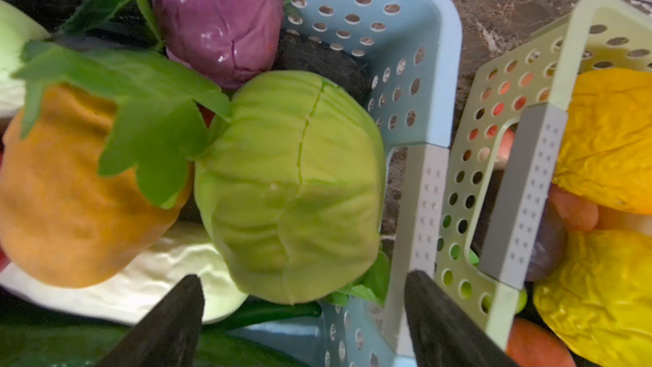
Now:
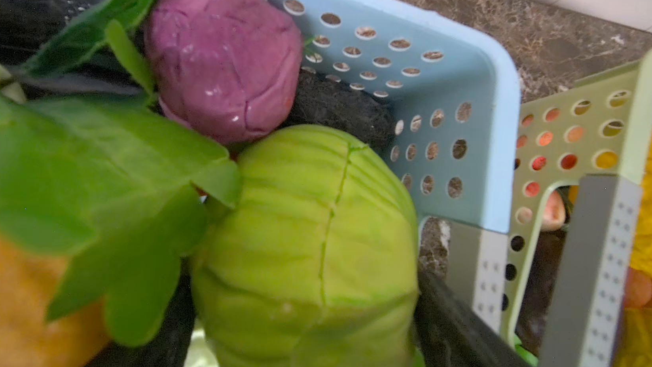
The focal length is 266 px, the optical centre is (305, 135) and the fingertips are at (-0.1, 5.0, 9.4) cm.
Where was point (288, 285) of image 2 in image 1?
[274, 172]
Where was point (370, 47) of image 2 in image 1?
[340, 4]
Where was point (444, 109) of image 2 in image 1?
[406, 57]
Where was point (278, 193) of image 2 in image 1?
[264, 110]
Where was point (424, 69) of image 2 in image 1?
[388, 23]
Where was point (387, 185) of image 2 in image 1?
[353, 110]
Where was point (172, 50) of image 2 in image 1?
[172, 2]
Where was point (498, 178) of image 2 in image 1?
[440, 103]
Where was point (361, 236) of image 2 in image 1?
[330, 139]
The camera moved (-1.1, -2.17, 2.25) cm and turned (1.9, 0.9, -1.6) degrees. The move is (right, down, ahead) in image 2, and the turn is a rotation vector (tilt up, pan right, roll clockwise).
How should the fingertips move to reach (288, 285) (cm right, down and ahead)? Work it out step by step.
Same point in image 1: (274, 172)
Lens distortion: small
Without the rotation = (274, 172) rotated by (-1.9, -0.9, 1.6) degrees = (268, 180)
Shift in y = 180 - 285 = -105 px
Pixels from centre = 180 - 135 = 45 px
Depth = (focal length * move down - pixels from centre * move ahead) / shift = (266 * (-2.17) - 45 * 2.25) / (-105) = (-577.22 - 101.25) / (-105) = -678.47 / (-105) = 6.5 cm
Right of the camera ~ -0.4 cm
Down from the camera ~ 3.4 cm
Offset = (right, down, depth) - fingertips = (-0.4, 3.4, 6.5) - (-0.1, 5.0, 9.4) = (-0.3, -1.6, -2.9) cm
If I closed now, would that point be between the fingertips? no
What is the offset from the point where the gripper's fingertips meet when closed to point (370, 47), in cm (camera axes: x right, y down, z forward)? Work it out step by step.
Same point in image 1: (340, 4)
Lens distortion: small
Without the rotation = (340, 4) rotated by (-1.9, -0.9, 1.6) degrees = (339, 16)
Shift in x = 339 - 370 = -31 px
Pixels from centre = 339 - 305 = 34 px
Depth = (focal length * move right - pixels from centre * move ahead) / shift = (266 * (-1.1) - 34 * 2.25) / (-31) = (-292.6 - 76.5) / (-31) = -369.1 / (-31) = 11.9 cm
Right of the camera ~ 2.9 cm
Down from the camera ~ -3.7 cm
Offset = (right, down, depth) - fingertips = (2.9, -3.7, 11.9) - (-0.1, 5.0, 9.4) = (3.0, -8.7, 2.5) cm
If I closed now, would that point be between the fingertips? no
